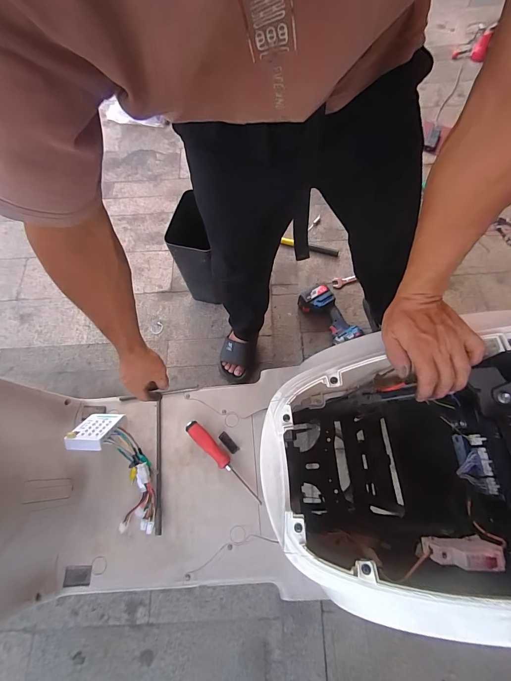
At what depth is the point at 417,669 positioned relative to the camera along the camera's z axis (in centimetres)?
76.7

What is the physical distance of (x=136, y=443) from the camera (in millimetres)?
670

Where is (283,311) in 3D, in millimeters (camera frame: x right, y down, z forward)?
(103, -107, 1152)

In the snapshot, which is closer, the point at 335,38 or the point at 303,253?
the point at 335,38

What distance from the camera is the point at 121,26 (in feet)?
0.597

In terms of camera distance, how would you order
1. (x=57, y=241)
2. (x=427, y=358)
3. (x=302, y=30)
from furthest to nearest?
1. (x=427, y=358)
2. (x=57, y=241)
3. (x=302, y=30)

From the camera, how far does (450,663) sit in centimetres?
76.5

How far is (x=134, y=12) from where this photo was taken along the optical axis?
17.7 centimetres

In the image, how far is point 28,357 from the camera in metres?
1.074

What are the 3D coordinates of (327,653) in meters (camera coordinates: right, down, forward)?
(0.177, 0.776, 0.788)

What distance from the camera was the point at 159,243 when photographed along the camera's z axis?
4.301 ft

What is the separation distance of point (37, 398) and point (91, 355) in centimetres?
48.3

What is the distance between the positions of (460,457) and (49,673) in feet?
3.495

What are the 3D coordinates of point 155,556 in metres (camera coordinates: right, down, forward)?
(-0.189, 0.407, 0.598)

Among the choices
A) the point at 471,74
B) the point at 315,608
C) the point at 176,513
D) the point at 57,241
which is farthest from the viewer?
the point at 471,74

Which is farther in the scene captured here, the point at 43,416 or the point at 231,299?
the point at 231,299

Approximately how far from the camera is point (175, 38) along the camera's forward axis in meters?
0.193

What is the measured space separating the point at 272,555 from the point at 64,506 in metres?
0.397

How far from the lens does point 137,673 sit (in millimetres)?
767

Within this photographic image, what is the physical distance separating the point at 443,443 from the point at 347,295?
2.409ft

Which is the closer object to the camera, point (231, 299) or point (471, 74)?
point (231, 299)

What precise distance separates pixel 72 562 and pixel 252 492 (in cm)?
36.2

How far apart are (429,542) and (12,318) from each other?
135.9 centimetres
